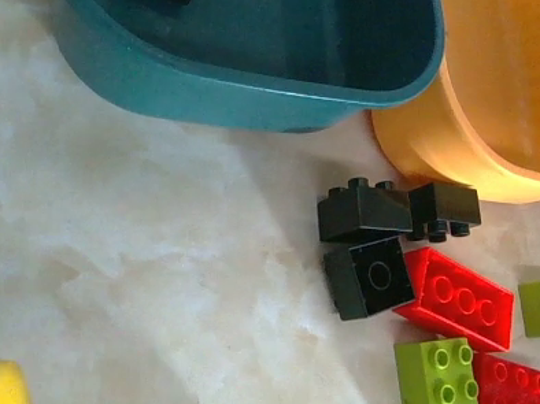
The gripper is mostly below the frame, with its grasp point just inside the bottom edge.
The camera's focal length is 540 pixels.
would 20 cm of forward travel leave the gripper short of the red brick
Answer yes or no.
no

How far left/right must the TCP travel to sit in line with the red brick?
right by 7.8 cm

